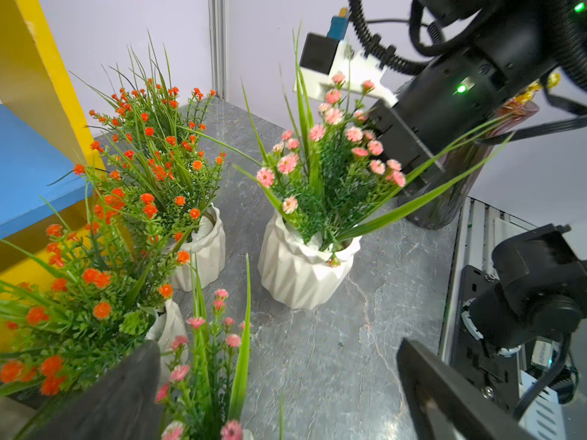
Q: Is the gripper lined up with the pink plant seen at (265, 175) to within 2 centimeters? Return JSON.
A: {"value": false}
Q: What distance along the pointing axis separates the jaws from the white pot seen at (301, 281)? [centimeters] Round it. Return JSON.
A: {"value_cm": 11}
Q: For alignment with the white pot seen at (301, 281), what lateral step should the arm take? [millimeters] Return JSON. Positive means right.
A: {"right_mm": 27}
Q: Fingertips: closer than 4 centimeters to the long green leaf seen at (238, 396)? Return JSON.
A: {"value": false}
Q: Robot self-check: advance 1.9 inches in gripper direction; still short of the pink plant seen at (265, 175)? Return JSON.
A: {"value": true}
